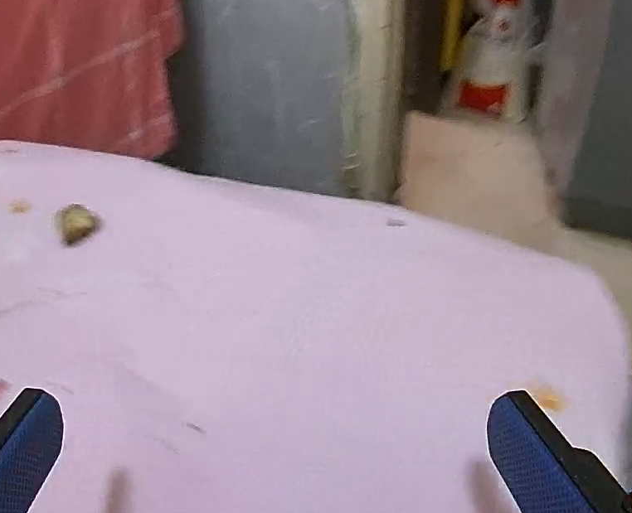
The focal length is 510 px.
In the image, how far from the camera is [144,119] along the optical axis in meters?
0.562

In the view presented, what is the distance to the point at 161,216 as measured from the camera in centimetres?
24.5

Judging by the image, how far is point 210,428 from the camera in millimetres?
153

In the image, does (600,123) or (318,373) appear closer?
(318,373)

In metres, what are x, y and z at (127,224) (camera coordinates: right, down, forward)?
(-0.093, -0.016, 0.240)

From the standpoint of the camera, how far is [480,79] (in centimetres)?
138.2

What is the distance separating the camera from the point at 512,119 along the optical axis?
4.646 ft

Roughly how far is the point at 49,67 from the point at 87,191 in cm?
23.4

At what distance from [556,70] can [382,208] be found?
111.9 cm

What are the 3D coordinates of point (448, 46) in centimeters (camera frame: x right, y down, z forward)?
(39.4, -60.3, 136.2)

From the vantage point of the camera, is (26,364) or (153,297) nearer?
(26,364)

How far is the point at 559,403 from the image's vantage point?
0.522ft

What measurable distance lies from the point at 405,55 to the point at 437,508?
2.075 feet

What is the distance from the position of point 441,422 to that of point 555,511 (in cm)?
7.9

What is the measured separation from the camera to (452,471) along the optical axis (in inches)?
5.59

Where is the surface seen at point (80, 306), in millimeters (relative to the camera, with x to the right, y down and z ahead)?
(-98, 21, 198)

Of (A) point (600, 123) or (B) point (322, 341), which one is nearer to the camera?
(B) point (322, 341)

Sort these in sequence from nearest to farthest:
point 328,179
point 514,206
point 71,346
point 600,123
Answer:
point 71,346 → point 328,179 → point 600,123 → point 514,206

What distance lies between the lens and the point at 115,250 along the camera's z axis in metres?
0.225

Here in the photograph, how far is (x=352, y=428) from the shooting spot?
0.154 meters

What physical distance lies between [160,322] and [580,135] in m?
0.974

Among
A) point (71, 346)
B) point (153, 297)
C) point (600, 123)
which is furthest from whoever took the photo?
point (600, 123)

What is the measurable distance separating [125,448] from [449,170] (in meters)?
1.172
